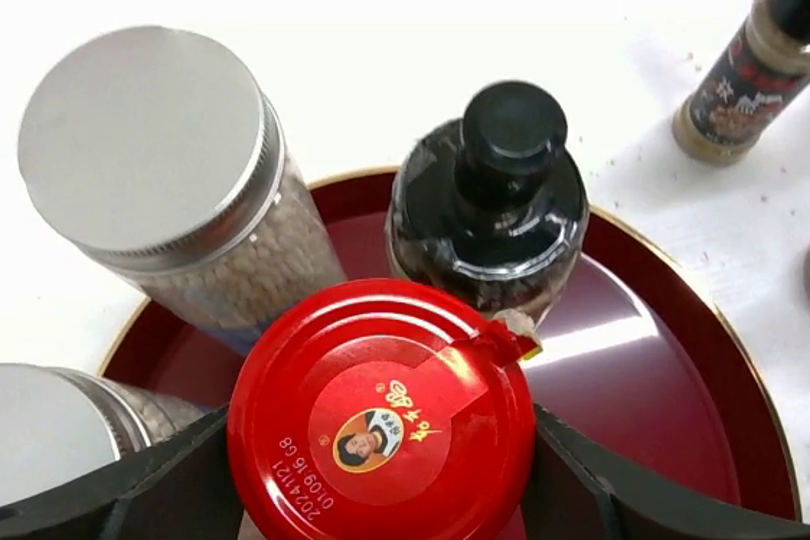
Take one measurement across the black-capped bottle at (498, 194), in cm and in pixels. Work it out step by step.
True size ≈ 5.5 cm
Endpoints: (409, 156), (583, 232)
Size in pixels = √((583 - 409)² + (232 - 156)²) = 190 px
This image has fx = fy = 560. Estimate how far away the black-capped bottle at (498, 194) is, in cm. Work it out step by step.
Distance from the camera = focal length · true size / size in pixels = 560 · 5.5 / 190 = 16.2 cm
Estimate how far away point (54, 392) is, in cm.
11.2
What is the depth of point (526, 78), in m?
0.296
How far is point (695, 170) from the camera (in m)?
0.281
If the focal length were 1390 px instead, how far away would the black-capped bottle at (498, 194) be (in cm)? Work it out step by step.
Distance from the camera = focal length · true size / size in pixels = 1390 · 5.5 / 190 = 40.2 cm
